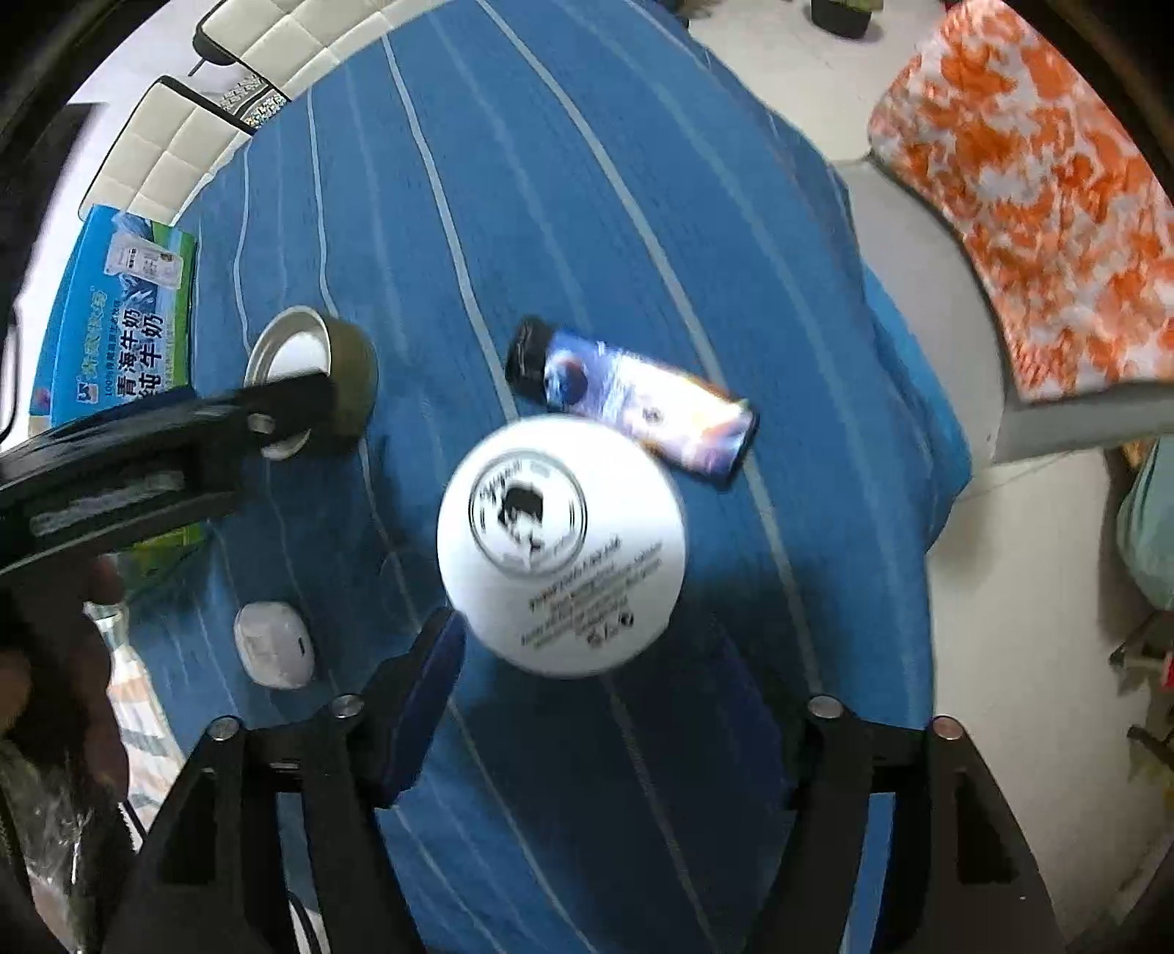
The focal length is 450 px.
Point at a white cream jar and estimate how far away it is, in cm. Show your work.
Pixel: (561, 547)
Endpoints: (562, 415), (562, 677)
Size in pixels = 677 - 415 = 262 px
Real size ~ 6.7 cm
Depth = focal length * real size / size in pixels = 450 * 6.7 / 262 = 11.5 cm
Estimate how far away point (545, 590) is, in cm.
11.1
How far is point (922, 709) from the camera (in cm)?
11.5
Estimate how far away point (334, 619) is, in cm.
17.6
